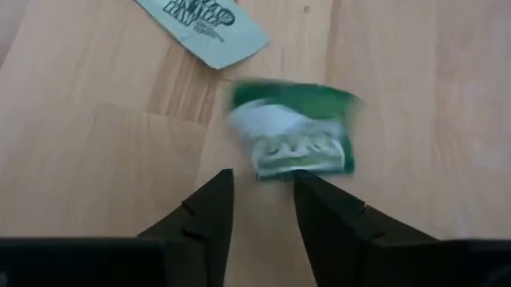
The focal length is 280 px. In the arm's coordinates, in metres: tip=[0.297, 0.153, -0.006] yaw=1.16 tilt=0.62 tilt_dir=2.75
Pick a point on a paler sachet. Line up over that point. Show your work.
Paler sachet: pixel (201, 18)
Where the gripper would land: (263, 180)
Gap right in the image ~ -0.026 m
Gap up in the image ~ 0.073 m
Image right, in the arm's axes = (cos(yaw), sin(yaw)) = (cos(1.16), sin(1.16)) = (0.399, 0.917)
Image up, in the arm's axes = (-sin(yaw), cos(yaw)) = (-0.917, 0.399)
Move = gap right * image right + gap up * image up = -0.026 * (0.399, 0.917) + 0.073 * (-0.917, 0.399) = (-0.077, 0.005) m
Goal = tip + move = (0.297, 0.153) + (-0.077, 0.005) = (0.220, 0.158) m
Distance to move = sqrt((-0.077)**2 + 0.005**2) = 0.077 m
Lined up to begin with (within 0.02 m)? 0.077 >= 0.02, so no
